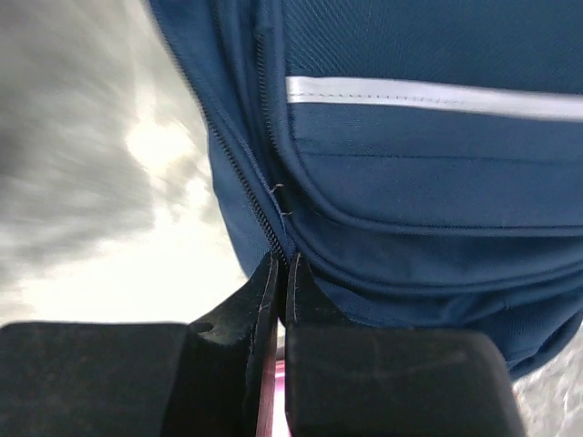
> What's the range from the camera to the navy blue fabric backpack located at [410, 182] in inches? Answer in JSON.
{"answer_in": 7.8}
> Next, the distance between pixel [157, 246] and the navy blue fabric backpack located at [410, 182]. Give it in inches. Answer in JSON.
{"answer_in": 7.2}
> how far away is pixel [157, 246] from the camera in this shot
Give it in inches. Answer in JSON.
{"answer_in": 10.4}
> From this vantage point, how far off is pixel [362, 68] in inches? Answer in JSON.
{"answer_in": 7.4}
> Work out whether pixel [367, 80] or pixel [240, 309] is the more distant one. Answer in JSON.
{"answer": "pixel [367, 80]"}
